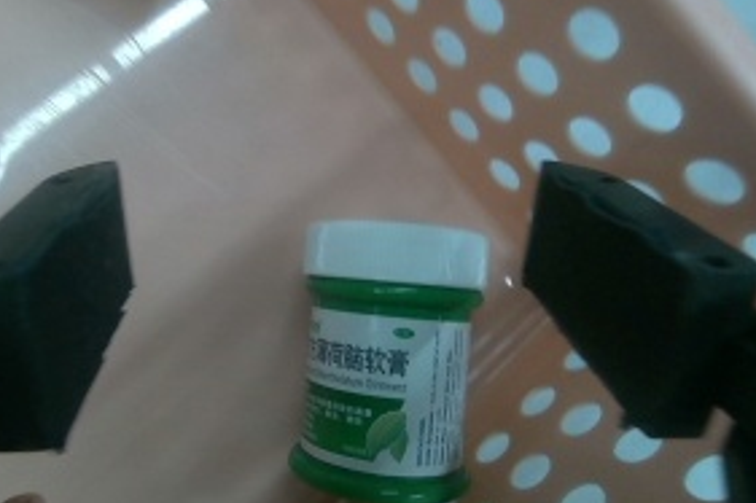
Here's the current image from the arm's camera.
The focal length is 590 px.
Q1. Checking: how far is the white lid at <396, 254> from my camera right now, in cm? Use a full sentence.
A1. The z-distance from the camera to the white lid at <396, 254> is 11.2 cm.

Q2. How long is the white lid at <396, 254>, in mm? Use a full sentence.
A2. In the real world, the longest dimension of the white lid at <396, 254> is about 38 mm.

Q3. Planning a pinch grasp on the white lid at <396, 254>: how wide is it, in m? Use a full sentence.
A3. A gripper closing on the white lid at <396, 254> needs an opening of about 0.011 m.

